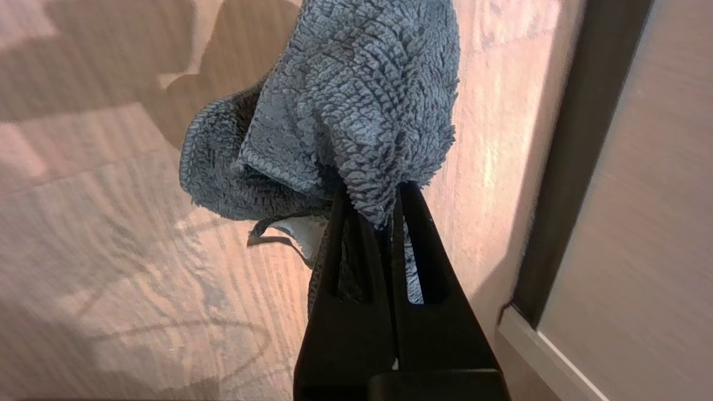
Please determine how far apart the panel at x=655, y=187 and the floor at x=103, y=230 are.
438 millimeters

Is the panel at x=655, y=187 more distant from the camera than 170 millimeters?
yes

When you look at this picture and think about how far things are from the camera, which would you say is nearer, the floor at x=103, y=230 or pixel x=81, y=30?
pixel x=81, y=30

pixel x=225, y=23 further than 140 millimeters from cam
yes

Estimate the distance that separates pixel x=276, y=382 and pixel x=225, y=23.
390 millimeters

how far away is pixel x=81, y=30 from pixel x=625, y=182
433 millimeters

